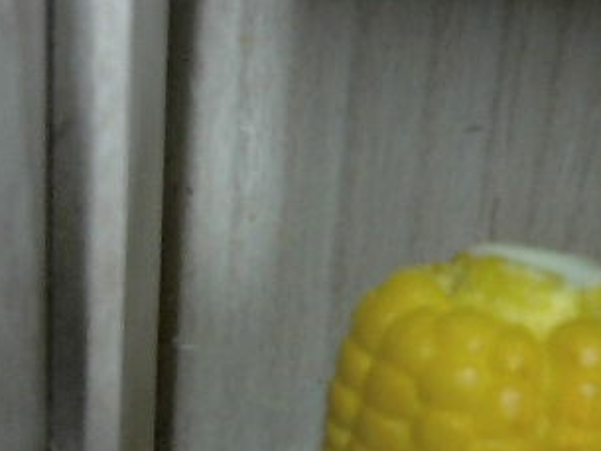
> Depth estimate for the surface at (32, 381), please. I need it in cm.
11.9 cm
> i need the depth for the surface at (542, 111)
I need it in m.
0.160 m
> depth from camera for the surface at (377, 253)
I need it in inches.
6.6 in
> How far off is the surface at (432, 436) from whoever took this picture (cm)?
10.2 cm
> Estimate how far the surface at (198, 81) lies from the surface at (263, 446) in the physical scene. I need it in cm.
7.1 cm
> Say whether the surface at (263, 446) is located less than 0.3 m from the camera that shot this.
yep
